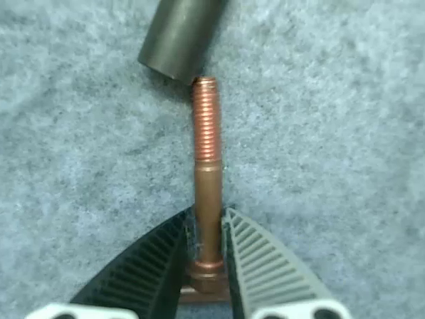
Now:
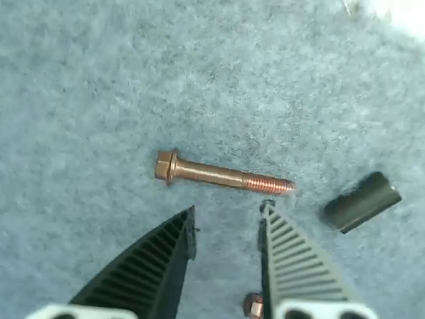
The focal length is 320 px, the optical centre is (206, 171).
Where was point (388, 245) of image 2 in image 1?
[291, 95]
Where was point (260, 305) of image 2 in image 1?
hidden
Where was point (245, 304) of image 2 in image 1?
hidden
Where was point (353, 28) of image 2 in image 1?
out of view
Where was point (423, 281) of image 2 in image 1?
[385, 140]
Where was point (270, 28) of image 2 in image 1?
out of view
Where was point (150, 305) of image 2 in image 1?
on the gripper
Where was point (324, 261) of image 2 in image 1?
on the gripper
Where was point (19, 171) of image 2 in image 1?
out of view
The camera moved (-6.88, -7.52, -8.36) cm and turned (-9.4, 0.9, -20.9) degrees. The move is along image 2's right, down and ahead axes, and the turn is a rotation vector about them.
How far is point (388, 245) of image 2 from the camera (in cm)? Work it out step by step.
Same point in image 1: (291, 95)
Lens distortion: small
Without the rotation = (291, 95) rotated by (9.4, -0.9, 20.9) degrees = (322, 75)
Shift in y = 75 - 245 = -170 px
Pixels from centre = 75 - 171 = -96 px
Depth = (focal length × move down - pixels from centre × move ahead) / shift = (320 × (-7.52) - (-96) × (-8.36)) / (-170) = (-2406.4 - 802.56) / (-170) = -3208.96 / (-170) = 18.9 cm
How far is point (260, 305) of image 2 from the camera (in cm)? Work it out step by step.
Same point in image 1: hidden, so can't triangulate
Depth ≈ 20.4 cm
